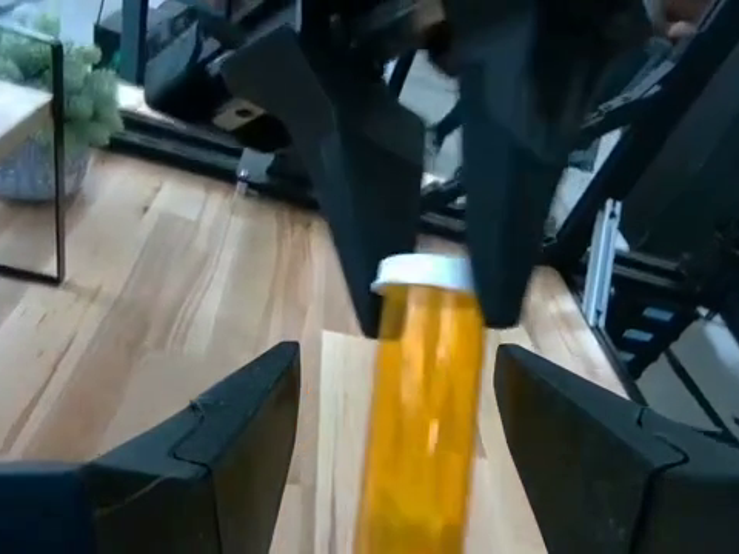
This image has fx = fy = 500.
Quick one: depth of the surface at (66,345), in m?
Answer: 0.332 m
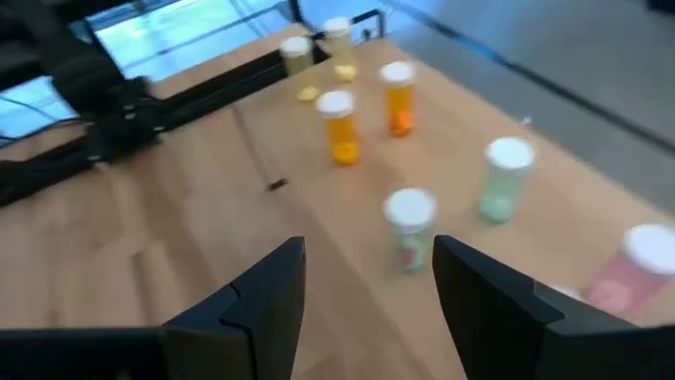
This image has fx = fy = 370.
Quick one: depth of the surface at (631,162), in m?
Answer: 1.446 m
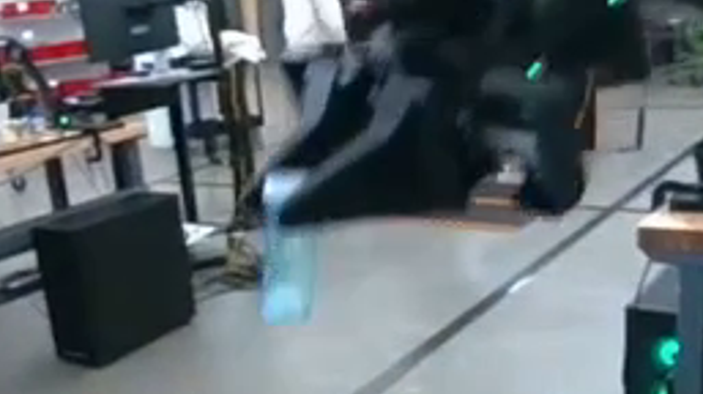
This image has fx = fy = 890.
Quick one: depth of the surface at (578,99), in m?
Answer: 0.391 m
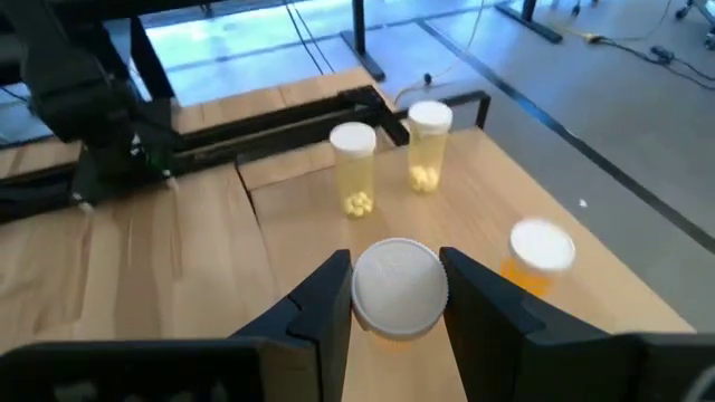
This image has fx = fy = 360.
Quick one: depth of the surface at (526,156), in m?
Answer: 1.744 m
